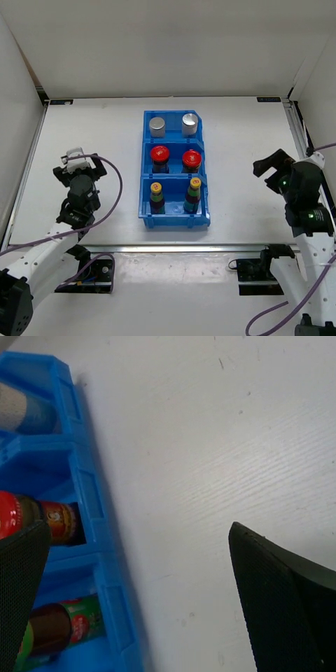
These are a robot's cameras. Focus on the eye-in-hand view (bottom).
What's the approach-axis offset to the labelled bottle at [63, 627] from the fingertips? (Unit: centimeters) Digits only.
0.7
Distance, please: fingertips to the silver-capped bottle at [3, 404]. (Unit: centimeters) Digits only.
31.3
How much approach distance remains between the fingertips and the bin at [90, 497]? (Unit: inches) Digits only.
6.2
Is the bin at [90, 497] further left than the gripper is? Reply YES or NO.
YES
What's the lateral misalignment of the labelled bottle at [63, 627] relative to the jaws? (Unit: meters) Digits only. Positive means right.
-0.086
